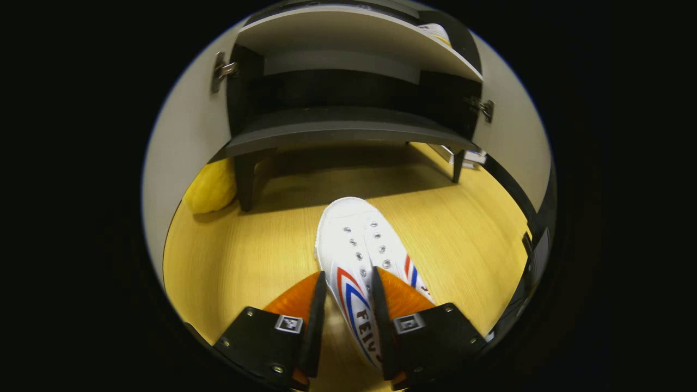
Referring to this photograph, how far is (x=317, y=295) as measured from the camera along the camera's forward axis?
0.103m

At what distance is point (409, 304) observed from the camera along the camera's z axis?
8.7 cm

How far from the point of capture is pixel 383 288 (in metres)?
0.109

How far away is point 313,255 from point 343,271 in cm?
7.4

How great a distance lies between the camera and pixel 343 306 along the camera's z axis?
12.0 centimetres

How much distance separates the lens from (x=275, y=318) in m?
0.064

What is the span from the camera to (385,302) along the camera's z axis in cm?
9.1

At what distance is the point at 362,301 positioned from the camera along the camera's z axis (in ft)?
0.400

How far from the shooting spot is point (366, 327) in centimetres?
10.3

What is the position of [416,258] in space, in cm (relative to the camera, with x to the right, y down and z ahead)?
(9.3, 9.5, 21.1)

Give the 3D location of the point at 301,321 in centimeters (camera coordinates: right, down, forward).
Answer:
(-2.5, 7.4, 6.7)
